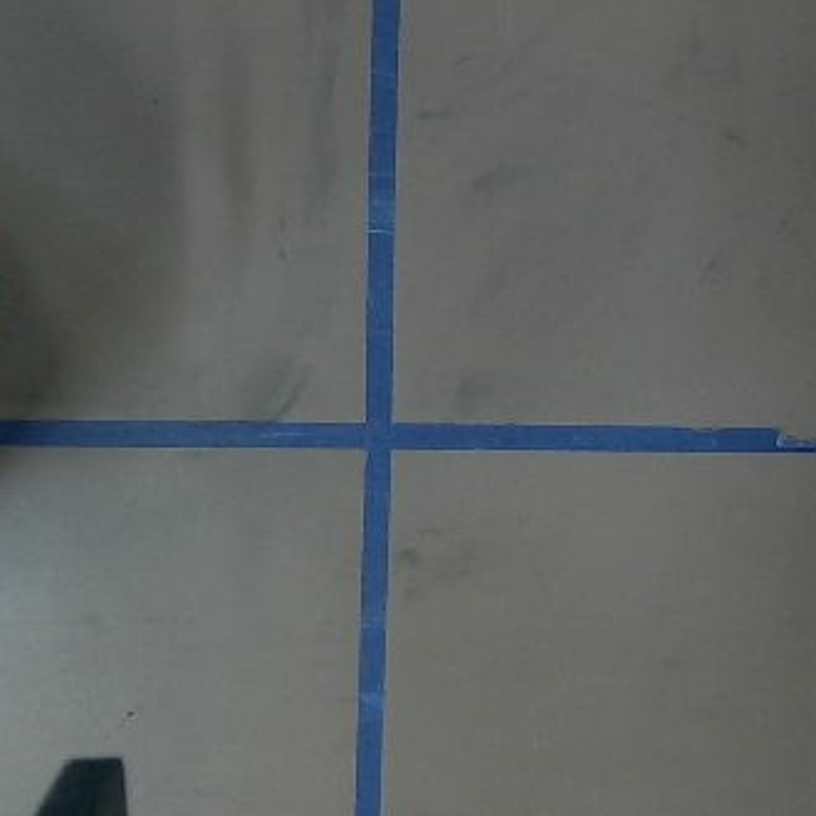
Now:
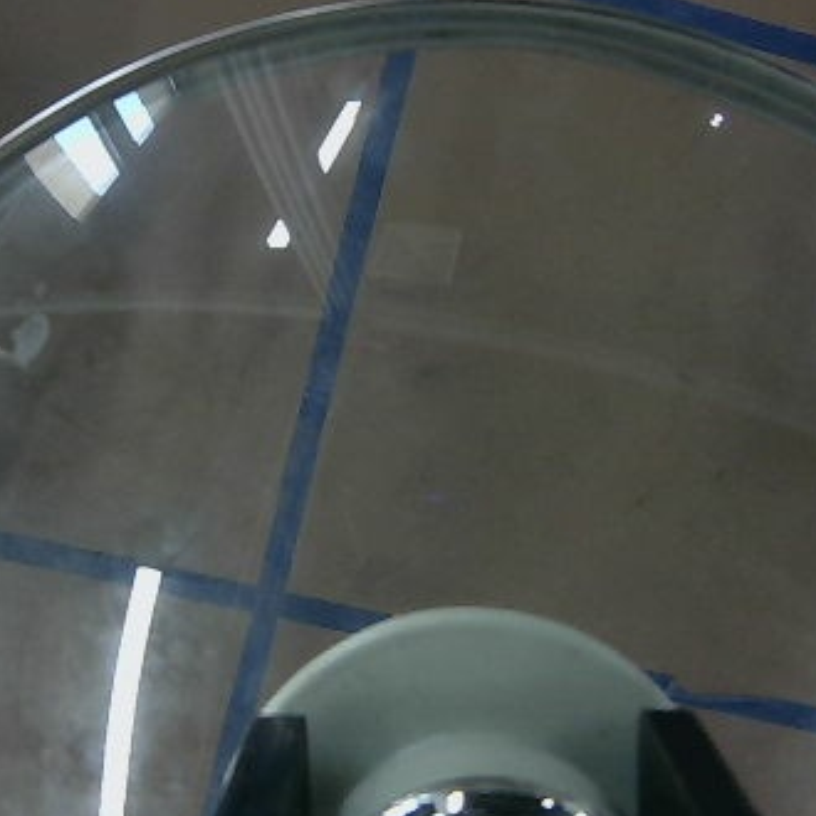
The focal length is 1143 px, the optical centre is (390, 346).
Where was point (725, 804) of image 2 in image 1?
on the gripper
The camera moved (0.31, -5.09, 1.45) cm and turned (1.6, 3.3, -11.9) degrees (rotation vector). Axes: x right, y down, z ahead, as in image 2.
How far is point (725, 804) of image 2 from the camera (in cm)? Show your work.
In image 1: it moves with the camera, so can't triangulate
Depth by eye ≈ 12.7 cm
